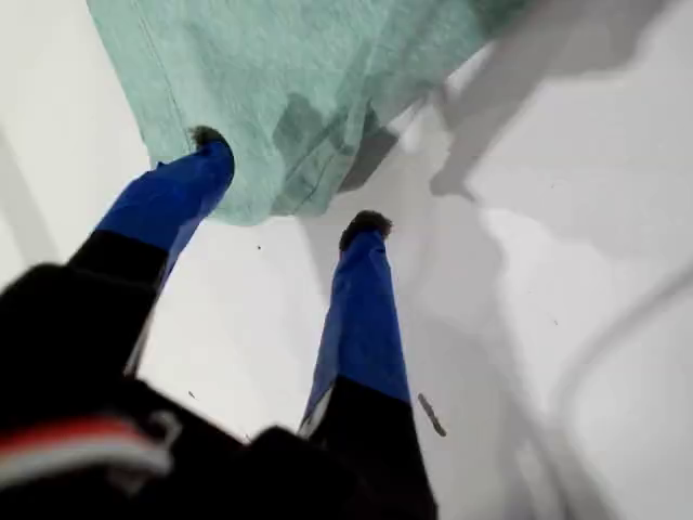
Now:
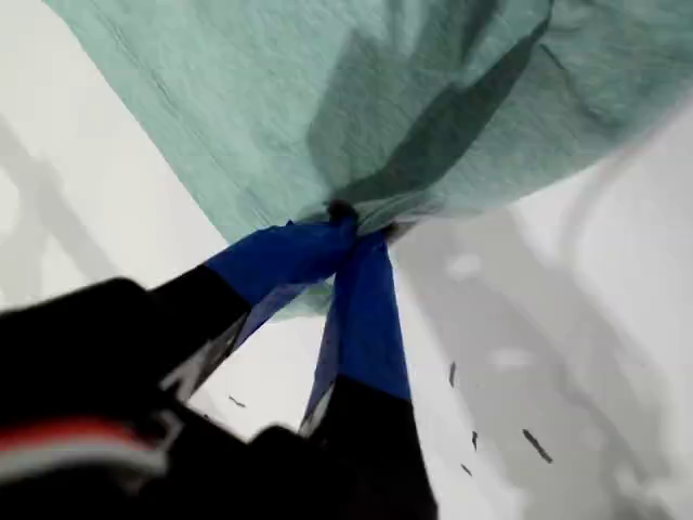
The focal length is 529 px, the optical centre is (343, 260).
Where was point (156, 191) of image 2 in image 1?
[80, 100]
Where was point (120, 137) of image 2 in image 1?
[53, 35]
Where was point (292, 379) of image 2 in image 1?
[192, 332]
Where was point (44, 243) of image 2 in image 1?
out of view
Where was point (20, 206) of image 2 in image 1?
out of view
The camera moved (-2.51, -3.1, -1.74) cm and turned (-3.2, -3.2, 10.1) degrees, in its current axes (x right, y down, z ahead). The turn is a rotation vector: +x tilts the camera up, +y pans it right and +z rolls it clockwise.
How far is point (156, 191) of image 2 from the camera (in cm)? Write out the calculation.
In image 1: (80, 100)
Lens distortion: small
Corrected for the turn = (80, 100) rotated by (3.2, 3.2, -10.1) degrees = (86, 118)
Disparity in y = 118 - 191 = -73 px
Pixels from centre = 118 - 260 = -142 px
Depth = (focal length * move down - pixels from centre * move ahead) / disparity = (529 * (-3.1) - (-142) * (-1.74)) / (-73) = (-1639.9 - 247.08) / (-73) = -1886.98 / (-73) = 25.8 cm
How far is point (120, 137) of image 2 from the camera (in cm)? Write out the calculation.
In image 1: (53, 35)
Lens distortion: small
Corrected for the turn = (53, 35) rotated by (3.2, 3.2, -10.1) degrees = (47, 59)
Disparity in y = 59 - 137 = -78 px
Pixels from centre = 59 - 260 = -201 px
Depth = (focal length * move down - pixels from centre * move ahead) / disparity = (529 * (-3.1) - (-201) * (-1.74)) / (-78) = (-1639.9 - 349.74) / (-78) = -1989.64 / (-78) = 25.5 cm
